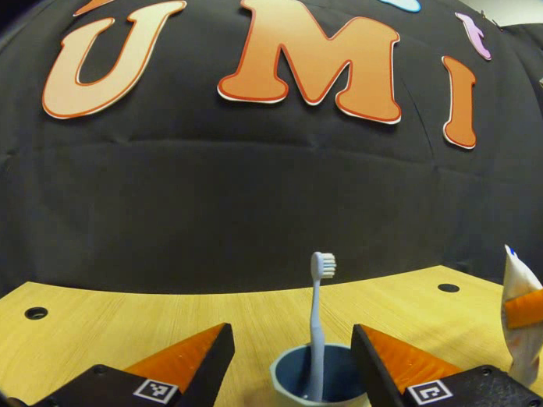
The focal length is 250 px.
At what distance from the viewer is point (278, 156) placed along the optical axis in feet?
1.407

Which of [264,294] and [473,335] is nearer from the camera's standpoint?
[473,335]

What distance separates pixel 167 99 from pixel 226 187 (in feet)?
0.692

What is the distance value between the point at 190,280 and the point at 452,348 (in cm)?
48.5

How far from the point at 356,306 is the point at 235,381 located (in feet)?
0.963

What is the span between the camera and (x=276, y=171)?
17.08 inches

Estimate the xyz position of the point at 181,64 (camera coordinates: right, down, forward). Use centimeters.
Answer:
(-16.7, -28.4, 35.7)

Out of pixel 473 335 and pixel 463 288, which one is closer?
pixel 473 335

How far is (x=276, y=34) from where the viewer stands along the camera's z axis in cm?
36.7

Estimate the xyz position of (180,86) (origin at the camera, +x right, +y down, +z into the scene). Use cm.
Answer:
(-16.2, -23.2, 36.7)

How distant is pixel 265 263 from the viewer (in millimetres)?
469

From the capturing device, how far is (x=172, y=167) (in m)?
0.395

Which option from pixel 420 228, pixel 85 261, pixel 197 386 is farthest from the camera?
pixel 420 228

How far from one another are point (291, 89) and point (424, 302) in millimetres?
551

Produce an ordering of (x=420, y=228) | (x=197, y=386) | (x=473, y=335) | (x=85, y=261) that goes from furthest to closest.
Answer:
(x=420, y=228) → (x=85, y=261) → (x=473, y=335) → (x=197, y=386)

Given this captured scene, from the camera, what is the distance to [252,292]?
48.3 cm

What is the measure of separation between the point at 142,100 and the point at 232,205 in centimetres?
27.6

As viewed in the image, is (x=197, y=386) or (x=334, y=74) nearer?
(x=197, y=386)

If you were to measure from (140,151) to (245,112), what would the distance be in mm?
197

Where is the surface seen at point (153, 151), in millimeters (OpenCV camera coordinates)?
(-204, -103, 383)

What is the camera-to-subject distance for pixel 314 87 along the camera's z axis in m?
0.405

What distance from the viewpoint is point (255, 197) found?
43.6 centimetres

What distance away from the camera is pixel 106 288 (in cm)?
40.5
